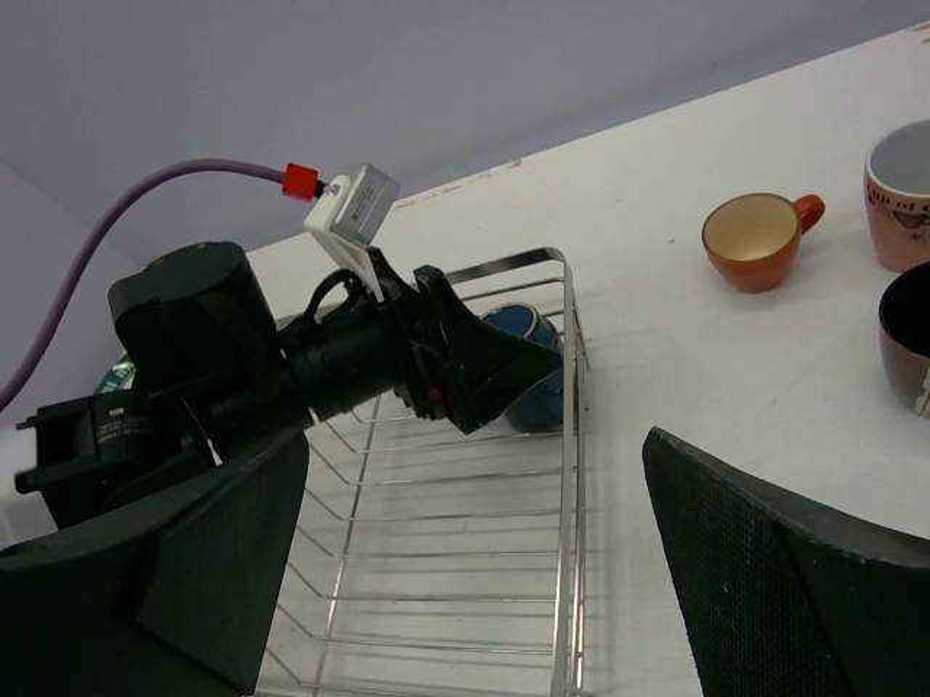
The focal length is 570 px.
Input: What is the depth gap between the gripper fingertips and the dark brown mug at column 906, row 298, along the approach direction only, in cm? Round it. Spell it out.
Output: fourteen centimetres
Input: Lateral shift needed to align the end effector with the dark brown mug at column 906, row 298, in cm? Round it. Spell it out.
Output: right twenty-three centimetres
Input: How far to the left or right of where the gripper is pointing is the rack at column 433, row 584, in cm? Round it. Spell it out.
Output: left three centimetres
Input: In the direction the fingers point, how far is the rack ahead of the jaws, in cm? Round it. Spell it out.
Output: six centimetres
